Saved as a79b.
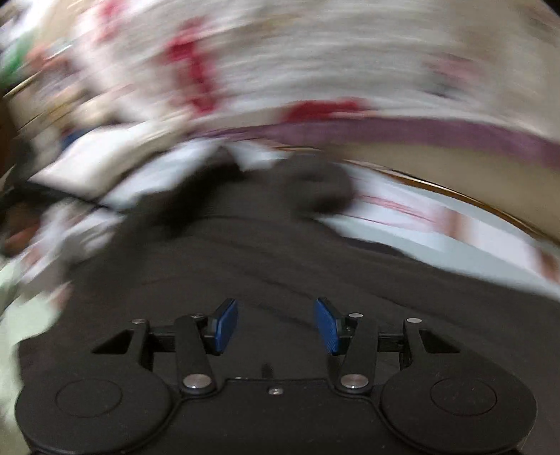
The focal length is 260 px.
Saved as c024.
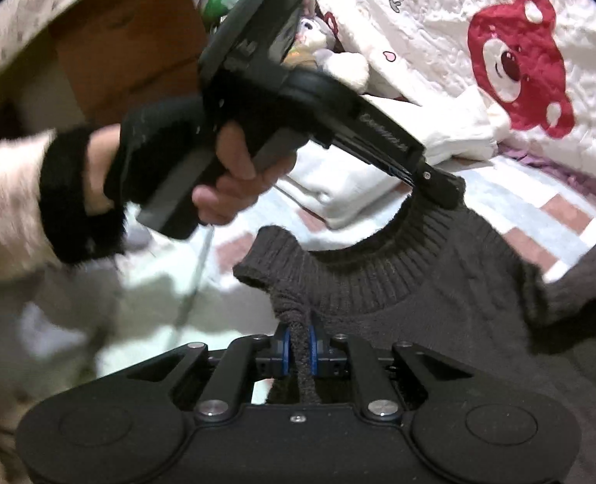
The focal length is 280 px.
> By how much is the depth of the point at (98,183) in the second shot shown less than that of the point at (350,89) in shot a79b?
19.8 centimeters
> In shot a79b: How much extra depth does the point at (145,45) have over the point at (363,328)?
~41.6 centimeters
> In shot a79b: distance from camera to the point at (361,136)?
~40.1 centimeters
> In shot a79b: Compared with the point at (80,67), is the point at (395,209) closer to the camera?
Yes
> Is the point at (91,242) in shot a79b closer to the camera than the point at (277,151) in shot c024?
No
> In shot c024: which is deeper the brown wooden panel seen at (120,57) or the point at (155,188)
The brown wooden panel seen at (120,57)
